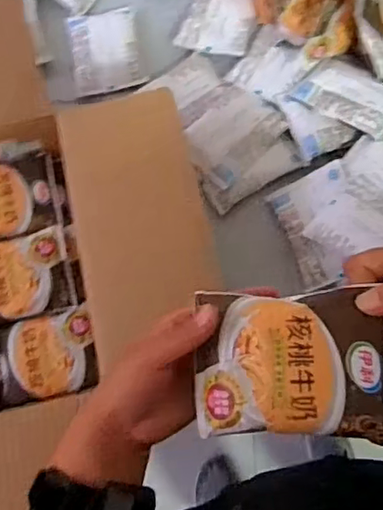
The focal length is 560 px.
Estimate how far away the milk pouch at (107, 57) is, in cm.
78.1
